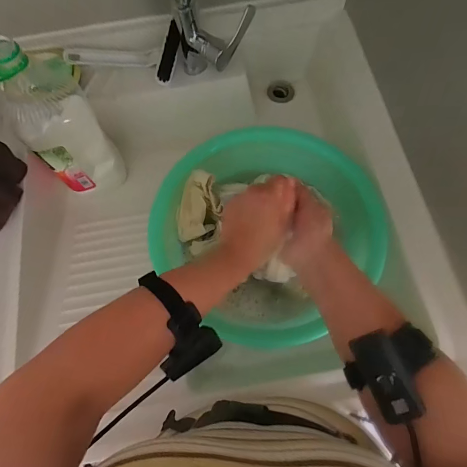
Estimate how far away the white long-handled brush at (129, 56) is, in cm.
58.7
